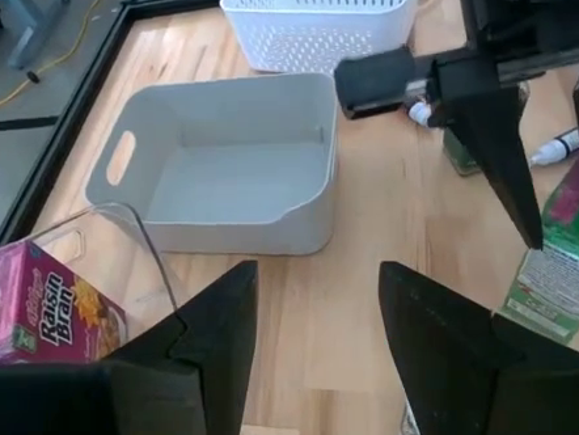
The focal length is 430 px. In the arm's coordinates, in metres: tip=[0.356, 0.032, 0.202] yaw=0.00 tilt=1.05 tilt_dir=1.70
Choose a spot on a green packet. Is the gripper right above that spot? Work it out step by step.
Green packet: at (569, 273)
Where the gripper would land: below the image
Error right in the image ≈ 0.104 m
Error up in the image ≈ 0.047 m
Image right, in the arm's axes = (cos(yaw), sin(yaw)) = (cos(0.00), sin(0.00)) = (1.000, 0.000)
Image up, in the arm's axes = (-sin(yaw), cos(yaw)) = (0.000, 1.000)
Move = error right × image right + error up × image up = 0.104 × (1.000, 0.000) + 0.047 × (0.000, 1.000) = (0.104, 0.047) m
New position = tip + move = (0.356, 0.032) + (0.104, 0.047) = (0.460, 0.079) m
Distance to move = √(0.104² + 0.047²) = 0.114 m
Lined up (within 0.02 m)? 0.114 ≥ 0.02, so no
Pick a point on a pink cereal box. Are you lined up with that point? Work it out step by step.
Pink cereal box: at (33, 316)
Where the gripper would land: below the image
Error right in the image ≈ -0.175 m
Error up in the image ≈ 0.050 m
Image right, in the arm's axes = (cos(yaw), sin(yaw)) = (cos(0.00), sin(0.00)) = (1.000, 0.000)
Image up, in the arm's axes = (-sin(yaw), cos(yaw)) = (0.000, 1.000)
Move = error right × image right + error up × image up = -0.175 × (1.000, 0.000) + 0.050 × (0.000, 1.000) = (-0.175, 0.050) m
New position = tip + move = (0.356, 0.032) + (-0.175, 0.050) = (0.181, 0.082) m
Distance to move = √((-0.175)² + 0.050²) = 0.182 m
Lined up (within 0.02 m)? 0.182 ≥ 0.02, so no
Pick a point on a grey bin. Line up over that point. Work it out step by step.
Grey bin: at (224, 185)
Where the gripper would land: below the image
Error right in the image ≈ -0.109 m
Error up in the image ≈ 0.224 m
Image right, in the arm's axes = (cos(yaw), sin(yaw)) = (cos(0.00), sin(0.00)) = (1.000, 0.000)
Image up, in the arm's axes = (-sin(yaw), cos(yaw)) = (0.000, 1.000)
Move = error right × image right + error up × image up = -0.109 × (1.000, 0.000) + 0.224 × (0.000, 1.000) = (-0.109, 0.224) m
New position = tip + move = (0.356, 0.032) + (-0.109, 0.224) = (0.247, 0.256) m
Distance to move = √((-0.109)² + 0.224²) = 0.249 m
Lined up already (within 0.02 m)? 0.249 ≥ 0.02, so no
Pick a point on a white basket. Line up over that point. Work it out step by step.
White basket: at (312, 17)
Where the gripper would land: below the image
Error right in the image ≈ -0.004 m
Error up in the image ≈ 0.345 m
Image right, in the arm's axes = (cos(yaw), sin(yaw)) = (cos(0.00), sin(0.00)) = (1.000, 0.000)
Image up, in the arm's axes = (-sin(yaw), cos(yaw)) = (0.000, 1.000)
Move = error right × image right + error up × image up = -0.004 × (1.000, 0.000) + 0.345 × (0.000, 1.000) = (-0.004, 0.345) m
New position = tip + move = (0.356, 0.032) + (-0.004, 0.345) = (0.352, 0.377) m
Distance to move = √((-0.004)² + 0.345²) = 0.345 m
Lined up already (within 0.02 m)? 0.345 ≥ 0.02, so no
